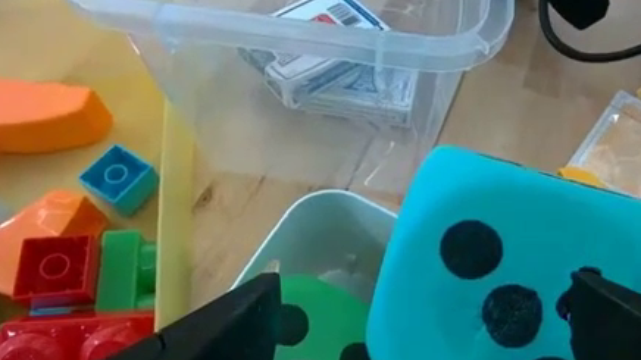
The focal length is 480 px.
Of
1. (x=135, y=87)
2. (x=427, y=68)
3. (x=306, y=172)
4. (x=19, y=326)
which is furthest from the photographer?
(x=135, y=87)

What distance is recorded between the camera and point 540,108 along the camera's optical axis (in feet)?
1.15

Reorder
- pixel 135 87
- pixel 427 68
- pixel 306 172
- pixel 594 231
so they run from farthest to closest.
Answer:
pixel 135 87 > pixel 306 172 > pixel 427 68 > pixel 594 231

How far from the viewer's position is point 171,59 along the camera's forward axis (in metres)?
0.25

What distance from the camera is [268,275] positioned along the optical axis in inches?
4.09

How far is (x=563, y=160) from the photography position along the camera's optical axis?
12.77 inches

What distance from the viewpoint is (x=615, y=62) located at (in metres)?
0.37

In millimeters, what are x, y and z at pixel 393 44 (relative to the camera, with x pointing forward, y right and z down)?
(185, 29, -52)

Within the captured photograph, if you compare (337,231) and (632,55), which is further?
(632,55)

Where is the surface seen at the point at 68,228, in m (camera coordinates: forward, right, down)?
(0.281, -0.139, 0.028)

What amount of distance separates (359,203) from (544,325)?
0.12m

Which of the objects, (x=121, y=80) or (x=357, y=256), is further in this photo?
(x=121, y=80)

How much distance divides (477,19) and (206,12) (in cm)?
10.9

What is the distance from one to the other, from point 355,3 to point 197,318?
31.4 centimetres

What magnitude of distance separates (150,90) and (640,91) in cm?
37.4

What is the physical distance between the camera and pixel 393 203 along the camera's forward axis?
1.035 ft

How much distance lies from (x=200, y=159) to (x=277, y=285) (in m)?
0.25

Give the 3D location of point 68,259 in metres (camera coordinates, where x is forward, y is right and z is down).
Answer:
(0.253, -0.126, 0.040)

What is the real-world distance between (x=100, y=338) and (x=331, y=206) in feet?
0.40

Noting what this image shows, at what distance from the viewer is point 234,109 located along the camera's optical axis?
339 mm

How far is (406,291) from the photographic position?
135 mm

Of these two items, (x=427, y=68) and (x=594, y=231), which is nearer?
(x=594, y=231)

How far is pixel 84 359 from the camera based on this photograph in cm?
22.1
